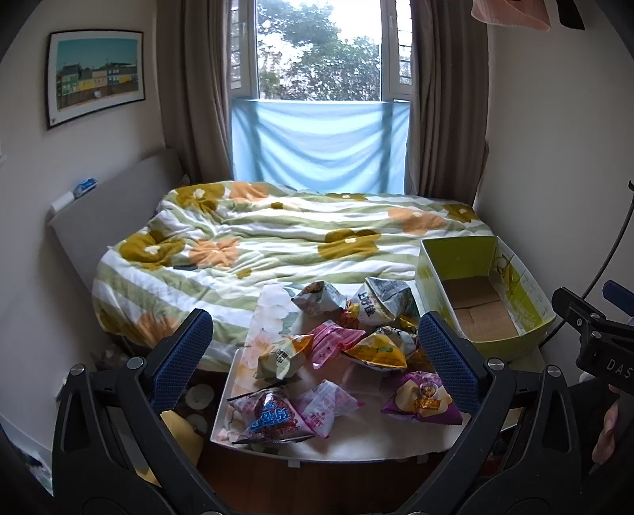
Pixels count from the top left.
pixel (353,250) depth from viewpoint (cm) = 107.8
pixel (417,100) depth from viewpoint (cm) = 112.0
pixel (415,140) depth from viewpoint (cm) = 126.4
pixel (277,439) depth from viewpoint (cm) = 27.8
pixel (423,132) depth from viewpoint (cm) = 123.8
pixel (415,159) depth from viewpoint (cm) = 133.2
